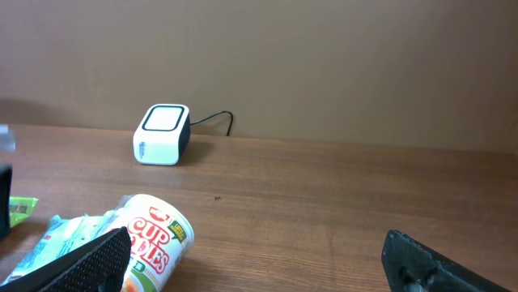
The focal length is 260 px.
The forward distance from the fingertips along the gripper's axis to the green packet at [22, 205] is 218 millimeters.
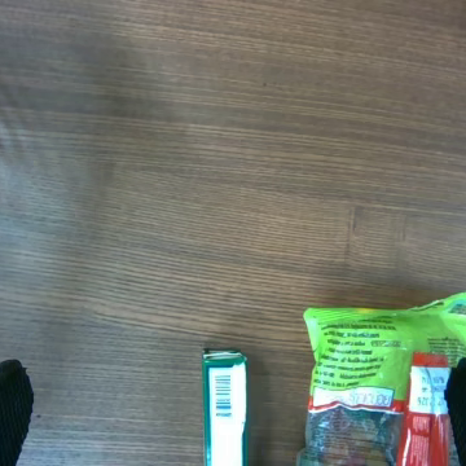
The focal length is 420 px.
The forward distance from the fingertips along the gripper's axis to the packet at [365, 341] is 118 millimeters.
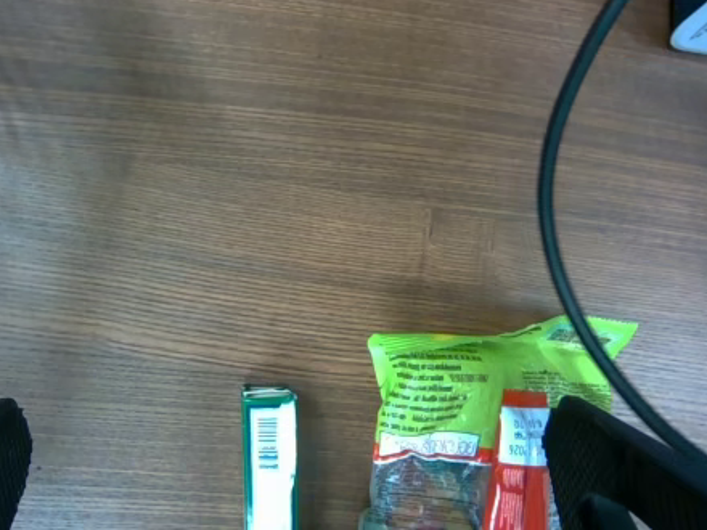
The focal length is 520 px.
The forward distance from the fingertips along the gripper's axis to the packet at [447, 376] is 117 millimeters.
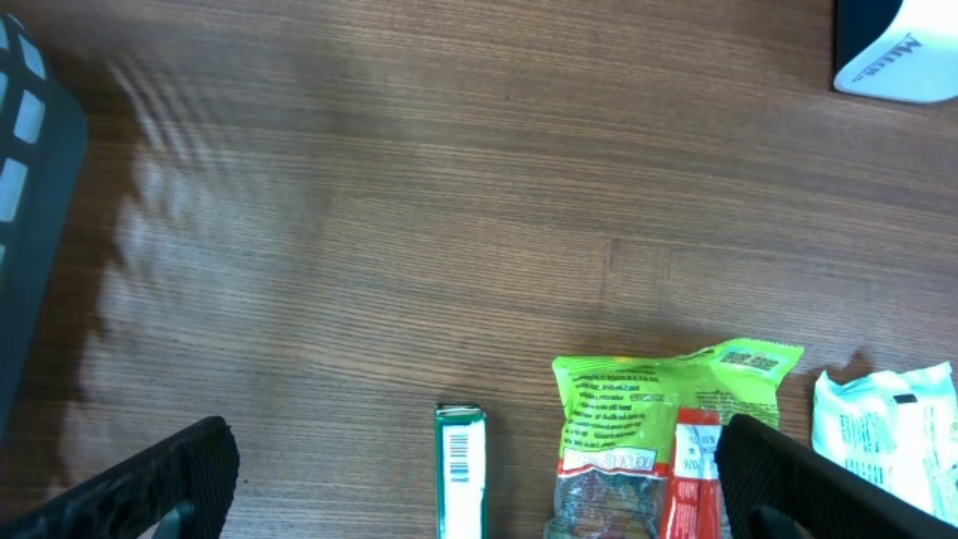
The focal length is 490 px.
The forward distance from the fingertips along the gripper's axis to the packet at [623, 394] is 118 millimeters.
